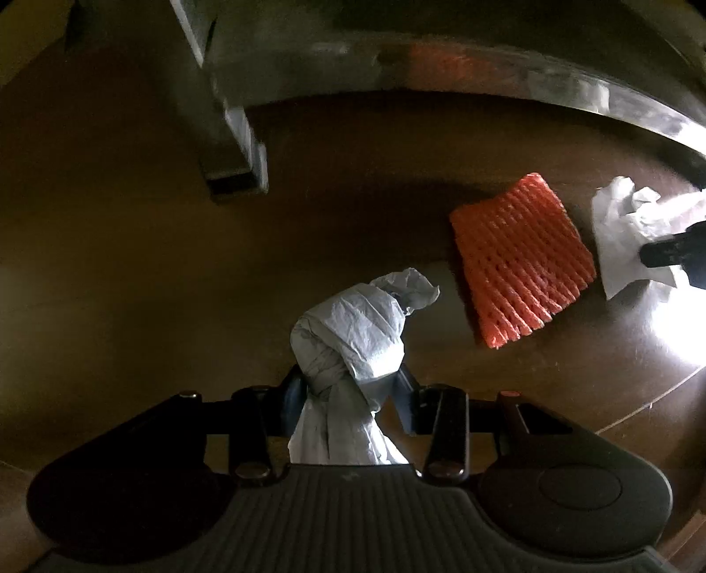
Does the spot at pixel (393, 325) lie beyond 0.2 m of the camera?
No.

Could you estimate how far the spot at pixel (250, 262) is from the camera? I need it in meters. A rough figure will do. Leave out the unit.
0.19

Estimate the camera's range to the spot at pixel (555, 319). I need it in meters. A rough figure will do. Leave out the unit.
0.19

I'd like the distance from the camera to the spot at pixel (348, 555). I need it in meters. A rough figure will do. Leave out the unit.
0.04

How far is the spot at pixel (250, 262) to the spot at pixel (137, 184)? I need it in meters. A rough figure will do. Leave out the unit.
0.11

Is the spot at pixel (201, 351) less than 0.12 m away from where the picture was taken?
No.

